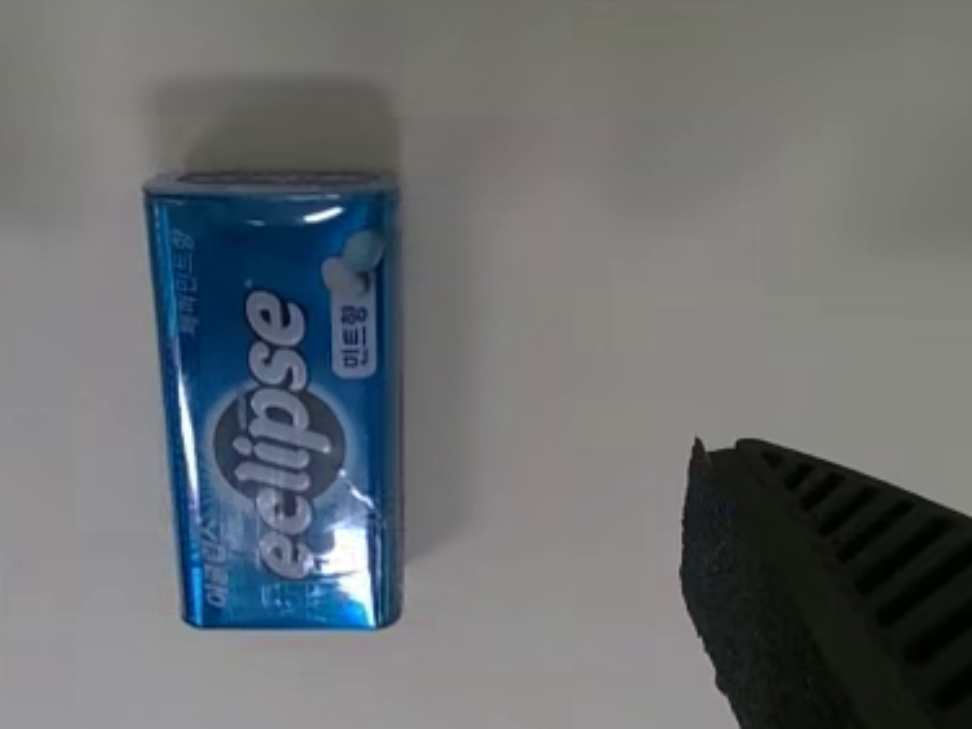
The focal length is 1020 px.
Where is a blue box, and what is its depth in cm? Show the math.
Location: (278, 263)
Opposite edges: (163, 401), (397, 399)
Size in the image = √((397 - 163)² + (401 - 399)²) = 234 px
Real size ≈ 3.7 cm
Depth = focal length · real size / size in the image = 1020 · 3.7 / 234 = 16.1 cm
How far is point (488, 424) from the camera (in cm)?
19.0
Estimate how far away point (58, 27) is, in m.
0.17
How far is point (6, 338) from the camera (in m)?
0.18
